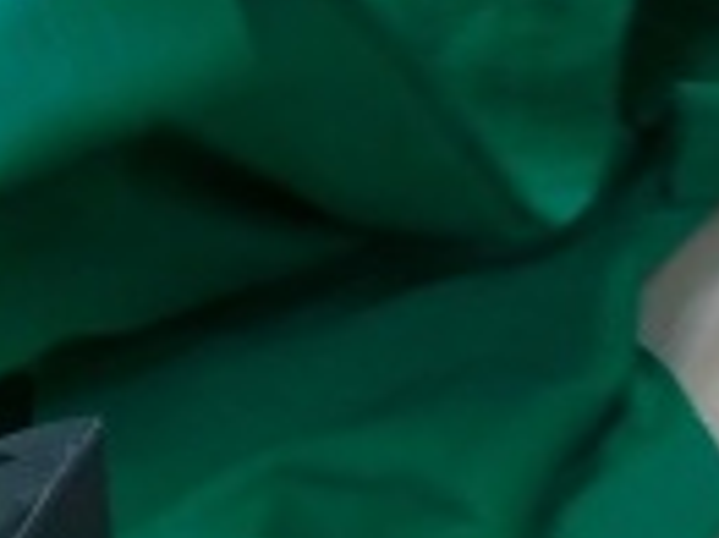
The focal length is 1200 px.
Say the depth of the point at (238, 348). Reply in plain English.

Seen from the camera, the point at (238, 348) lies at a depth of 243 mm.

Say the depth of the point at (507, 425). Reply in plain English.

Seen from the camera, the point at (507, 425) lies at a depth of 208 mm.

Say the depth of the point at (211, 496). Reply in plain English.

Seen from the camera, the point at (211, 496) lies at a depth of 204 mm.

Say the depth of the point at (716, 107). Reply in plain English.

Seen from the camera, the point at (716, 107) lies at a depth of 244 mm.

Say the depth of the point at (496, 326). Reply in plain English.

Seen from the camera, the point at (496, 326) lies at a depth of 232 mm.

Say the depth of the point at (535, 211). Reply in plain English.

Seen from the camera, the point at (535, 211) lies at a depth of 241 mm.

